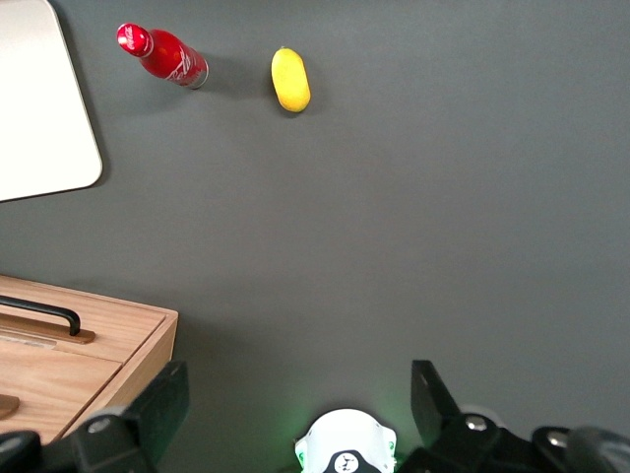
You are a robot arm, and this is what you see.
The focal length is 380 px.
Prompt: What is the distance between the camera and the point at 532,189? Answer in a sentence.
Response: The range from the camera to the point at 532,189 is 60.0 cm.

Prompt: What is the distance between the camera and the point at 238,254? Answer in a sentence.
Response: The range from the camera to the point at 238,254 is 60.5 cm.

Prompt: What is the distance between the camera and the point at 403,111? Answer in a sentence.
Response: The range from the camera to the point at 403,111 is 56.3 cm.

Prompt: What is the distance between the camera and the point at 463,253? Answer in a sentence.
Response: The range from the camera to the point at 463,253 is 62.0 cm.

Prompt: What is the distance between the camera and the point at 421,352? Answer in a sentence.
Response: The range from the camera to the point at 421,352 is 66.0 cm.

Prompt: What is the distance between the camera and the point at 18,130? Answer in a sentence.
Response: The range from the camera to the point at 18,130 is 54.5 cm.

